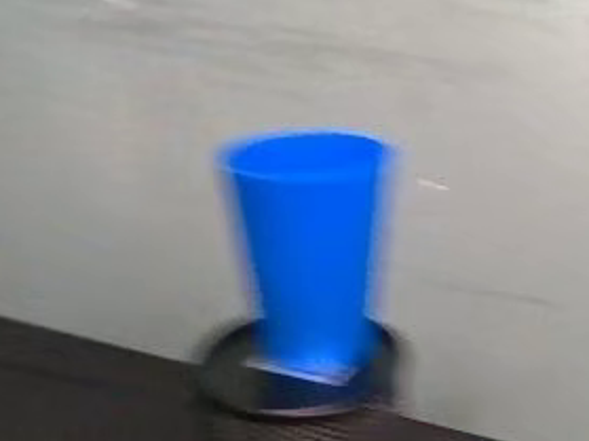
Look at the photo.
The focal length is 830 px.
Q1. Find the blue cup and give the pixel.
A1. (x=311, y=252)

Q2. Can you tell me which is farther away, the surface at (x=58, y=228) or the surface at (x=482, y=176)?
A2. The surface at (x=58, y=228).

